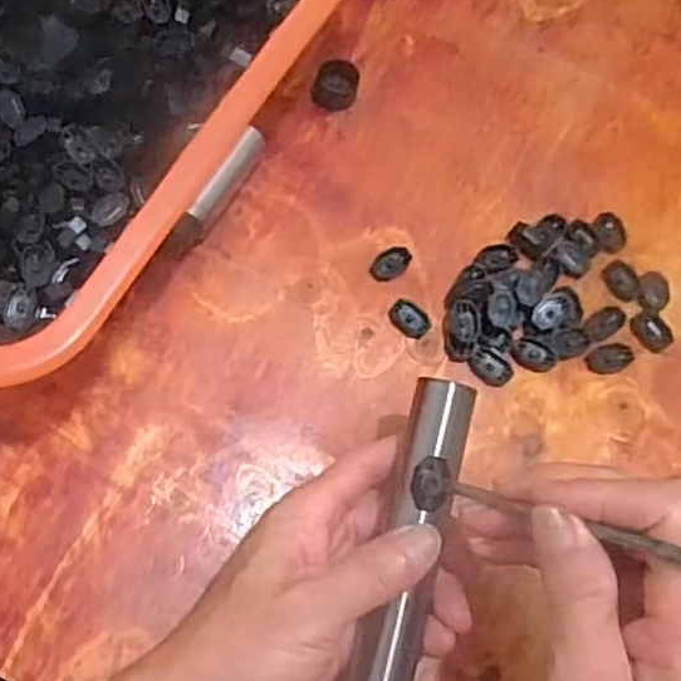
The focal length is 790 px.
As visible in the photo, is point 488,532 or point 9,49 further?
point 9,49

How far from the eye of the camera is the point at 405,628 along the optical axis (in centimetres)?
34.1

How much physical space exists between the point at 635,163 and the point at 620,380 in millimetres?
134

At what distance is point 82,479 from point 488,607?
0.202 metres

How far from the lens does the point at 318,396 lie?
1.328ft

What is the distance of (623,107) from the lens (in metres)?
0.495

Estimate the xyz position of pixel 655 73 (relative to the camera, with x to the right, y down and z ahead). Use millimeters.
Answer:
(184, -161, 506)

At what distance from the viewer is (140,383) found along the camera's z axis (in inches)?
15.45

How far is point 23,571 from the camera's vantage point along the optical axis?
353 millimetres

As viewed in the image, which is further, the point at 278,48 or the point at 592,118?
the point at 592,118

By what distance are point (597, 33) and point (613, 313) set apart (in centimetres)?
18.5

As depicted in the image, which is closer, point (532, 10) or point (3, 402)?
point (3, 402)

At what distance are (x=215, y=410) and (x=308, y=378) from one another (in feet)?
0.165

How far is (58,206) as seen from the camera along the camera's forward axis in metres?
0.381

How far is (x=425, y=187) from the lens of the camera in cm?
45.4

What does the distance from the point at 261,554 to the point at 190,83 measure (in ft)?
0.803

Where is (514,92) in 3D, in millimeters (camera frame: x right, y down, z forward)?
(99, -146, 482)

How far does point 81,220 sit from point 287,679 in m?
0.232

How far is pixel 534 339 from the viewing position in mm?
428

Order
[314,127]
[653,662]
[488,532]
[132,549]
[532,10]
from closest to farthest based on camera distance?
1. [653,662]
2. [488,532]
3. [132,549]
4. [314,127]
5. [532,10]

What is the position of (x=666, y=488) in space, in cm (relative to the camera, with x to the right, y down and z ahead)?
(10.4, 4.8, 28.0)

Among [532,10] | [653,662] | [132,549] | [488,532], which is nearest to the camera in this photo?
[653,662]

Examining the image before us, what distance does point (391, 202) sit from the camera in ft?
1.472
